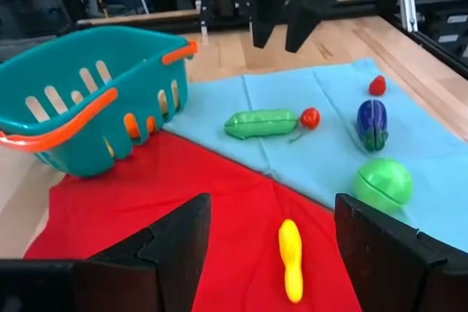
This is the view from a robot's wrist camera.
the purple eggplant real width: 3.1 centimetres.
the red berry at [377, 87] distance from lens: 39.6 centimetres.
